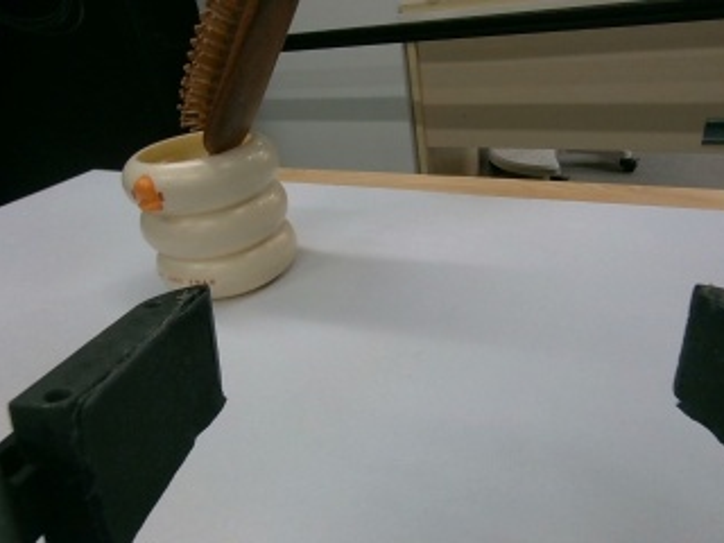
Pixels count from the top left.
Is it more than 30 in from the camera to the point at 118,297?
No
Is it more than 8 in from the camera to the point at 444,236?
Yes
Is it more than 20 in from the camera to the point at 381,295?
No
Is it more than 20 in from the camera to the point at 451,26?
Yes
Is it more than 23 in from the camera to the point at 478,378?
No
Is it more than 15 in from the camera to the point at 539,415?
No
